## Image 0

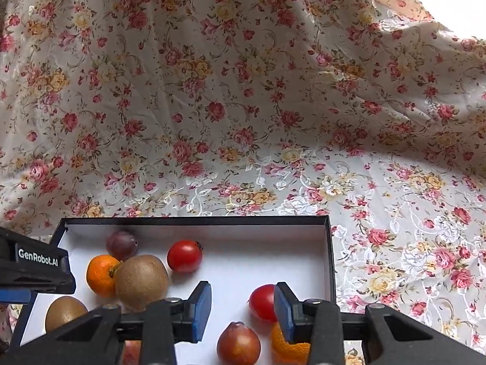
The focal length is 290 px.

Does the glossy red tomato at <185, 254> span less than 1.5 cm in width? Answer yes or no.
no
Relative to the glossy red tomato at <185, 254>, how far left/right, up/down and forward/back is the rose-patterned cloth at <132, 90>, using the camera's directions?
9.8 cm left, then 20.9 cm up, then 7.6 cm forward
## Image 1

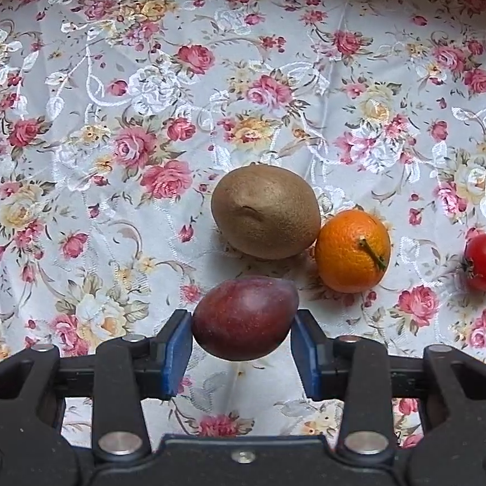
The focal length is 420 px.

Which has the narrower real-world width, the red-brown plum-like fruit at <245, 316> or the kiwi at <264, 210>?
the red-brown plum-like fruit
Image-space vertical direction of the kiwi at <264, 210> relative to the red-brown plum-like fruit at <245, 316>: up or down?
up
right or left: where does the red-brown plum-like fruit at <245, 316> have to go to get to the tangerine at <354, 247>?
right
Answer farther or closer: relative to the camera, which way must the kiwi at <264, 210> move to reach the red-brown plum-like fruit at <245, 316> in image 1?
closer
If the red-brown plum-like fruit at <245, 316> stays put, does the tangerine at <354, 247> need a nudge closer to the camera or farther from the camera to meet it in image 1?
closer
